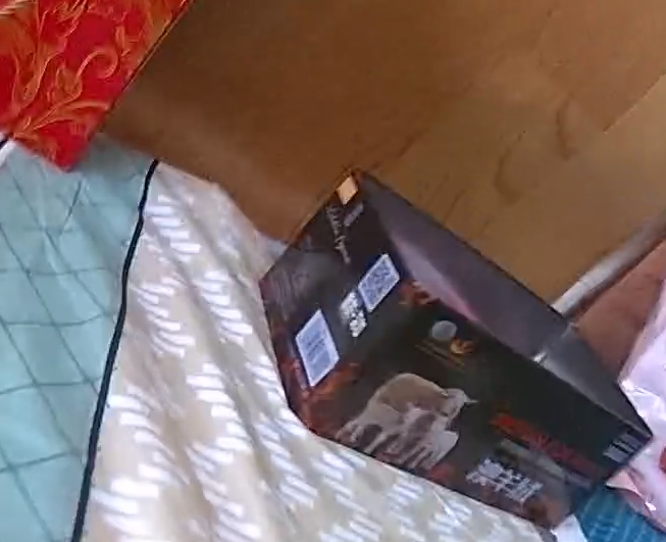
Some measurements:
Q1. The surface at (474,446) and the surface at (431,21): which one is nearer to the camera?
A1. surface at (474,446)

Q2. What is the Euclidean distance between the surface at (383,405) and the surface at (38,28) (m)? Roughly is fine. Number only.
A2. 0.25

Q3. Point to a patterned bedsheet, then give the depth in m.
A3. (200,414), 0.29 meters

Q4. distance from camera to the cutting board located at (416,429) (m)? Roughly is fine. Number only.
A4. No cutting board visible.

Q5. How far off is the black snack box located at (443,364) from whoever took this picture (m)? Roughly is fine. Number only.
A5. 0.33

